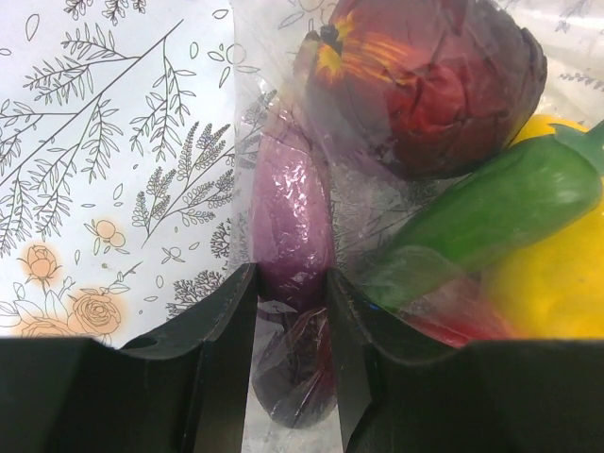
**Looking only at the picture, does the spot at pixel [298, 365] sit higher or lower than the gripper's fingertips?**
Lower.

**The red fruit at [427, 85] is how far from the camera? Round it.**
11 cm.

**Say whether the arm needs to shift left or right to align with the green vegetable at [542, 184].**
Right.

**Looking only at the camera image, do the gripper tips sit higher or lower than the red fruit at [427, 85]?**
Lower.

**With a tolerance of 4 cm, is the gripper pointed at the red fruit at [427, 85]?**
No.

